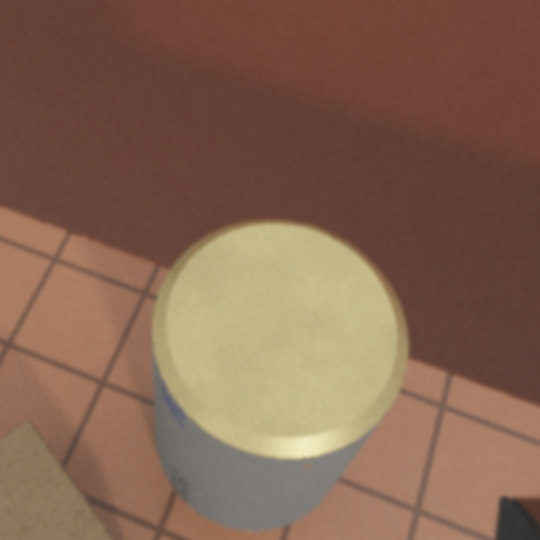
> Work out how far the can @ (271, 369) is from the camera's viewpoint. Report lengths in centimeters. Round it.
24
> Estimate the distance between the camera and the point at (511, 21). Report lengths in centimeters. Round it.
52
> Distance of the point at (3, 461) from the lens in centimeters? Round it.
30
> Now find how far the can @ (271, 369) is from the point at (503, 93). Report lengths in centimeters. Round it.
40
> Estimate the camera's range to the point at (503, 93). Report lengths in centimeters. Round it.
57
